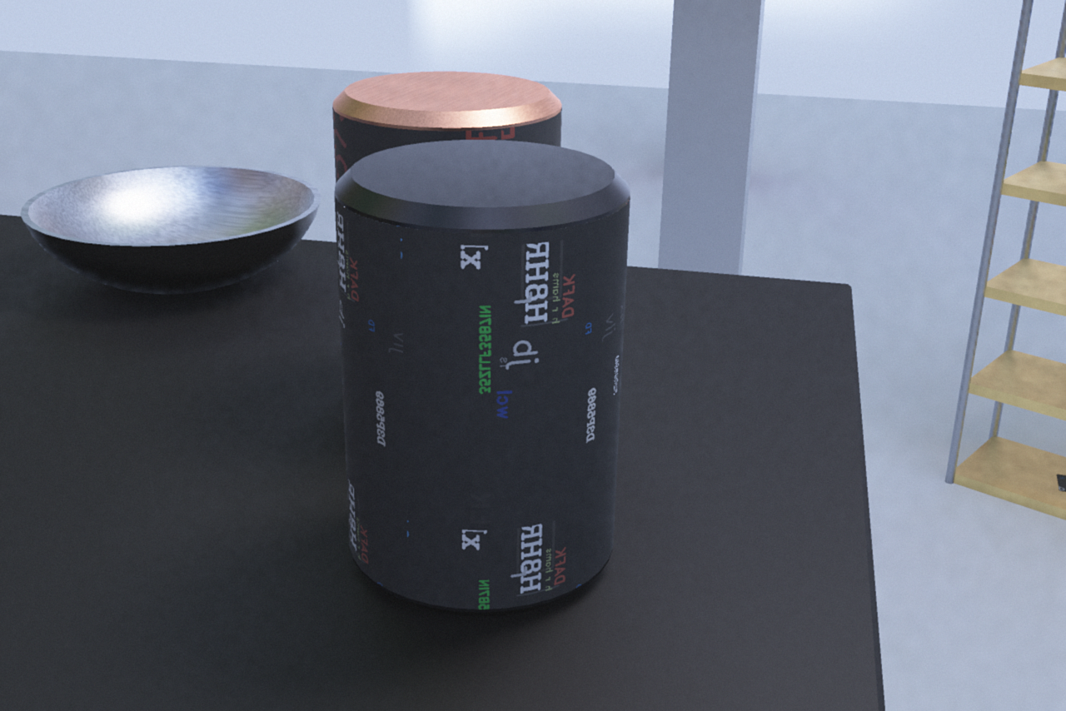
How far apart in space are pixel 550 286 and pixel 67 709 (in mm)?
148

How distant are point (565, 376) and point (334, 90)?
4.42 m

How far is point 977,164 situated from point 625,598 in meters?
3.68

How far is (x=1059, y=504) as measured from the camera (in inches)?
71.95

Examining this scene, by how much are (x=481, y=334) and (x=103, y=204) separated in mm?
362

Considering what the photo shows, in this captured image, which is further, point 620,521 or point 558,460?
point 620,521

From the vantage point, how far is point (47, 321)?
517 millimetres

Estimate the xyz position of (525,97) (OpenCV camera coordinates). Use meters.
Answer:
(-0.002, -0.081, 0.403)

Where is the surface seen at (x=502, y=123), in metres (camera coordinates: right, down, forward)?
(-0.009, -0.070, 0.385)

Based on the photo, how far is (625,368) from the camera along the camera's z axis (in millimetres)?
484

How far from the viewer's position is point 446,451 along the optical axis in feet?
1.01

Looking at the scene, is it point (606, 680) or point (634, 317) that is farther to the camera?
point (634, 317)

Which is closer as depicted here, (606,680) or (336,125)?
(606,680)

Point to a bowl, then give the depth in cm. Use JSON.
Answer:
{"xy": [172, 219], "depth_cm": 61.0}

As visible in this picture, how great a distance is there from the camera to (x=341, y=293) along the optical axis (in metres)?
0.32

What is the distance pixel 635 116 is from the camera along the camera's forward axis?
4.26 m

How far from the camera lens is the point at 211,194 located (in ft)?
2.02

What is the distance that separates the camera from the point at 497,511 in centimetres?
31.5
